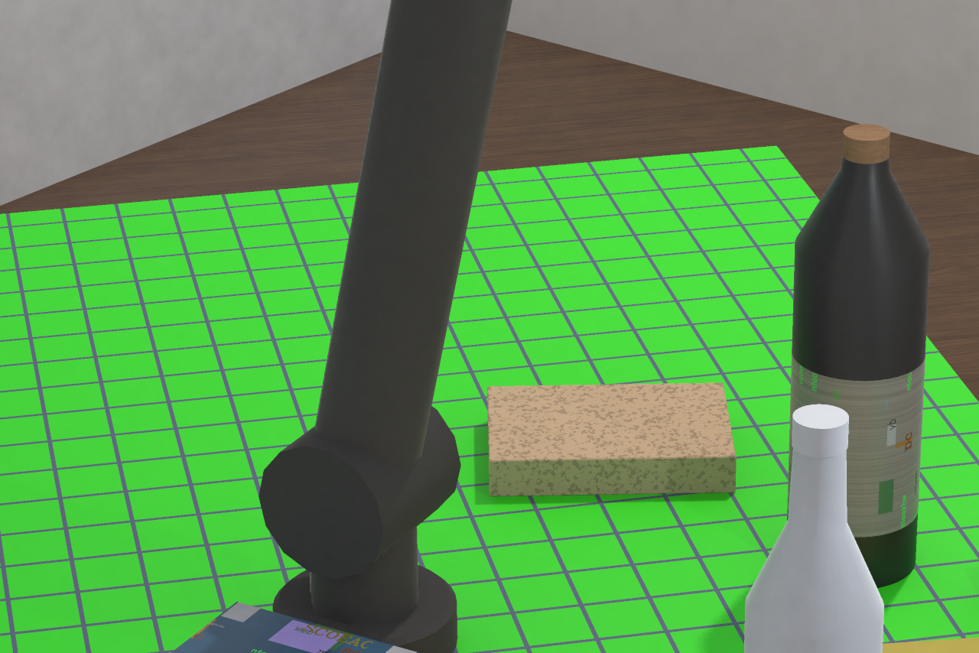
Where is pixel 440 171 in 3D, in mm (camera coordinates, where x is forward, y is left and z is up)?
(1927, 29, 91)

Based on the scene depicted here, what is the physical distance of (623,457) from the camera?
230.5cm

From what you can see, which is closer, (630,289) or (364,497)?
(364,497)

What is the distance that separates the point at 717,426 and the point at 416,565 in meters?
0.338

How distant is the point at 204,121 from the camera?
5263 mm

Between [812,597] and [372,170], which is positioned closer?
[812,597]

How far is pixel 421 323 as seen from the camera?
1.983 m

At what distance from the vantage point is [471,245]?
107.53 inches

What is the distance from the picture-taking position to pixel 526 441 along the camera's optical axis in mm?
2330

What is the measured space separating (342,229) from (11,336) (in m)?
0.329

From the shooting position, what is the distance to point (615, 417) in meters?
2.364

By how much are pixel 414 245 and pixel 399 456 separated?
0.154m

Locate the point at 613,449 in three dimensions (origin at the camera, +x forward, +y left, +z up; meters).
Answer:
(2.316, -0.088, -0.088)

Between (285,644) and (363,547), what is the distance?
3.06 inches

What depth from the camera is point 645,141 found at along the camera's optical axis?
5.165 m

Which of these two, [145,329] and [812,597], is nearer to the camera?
[812,597]

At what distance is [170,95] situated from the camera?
5186mm
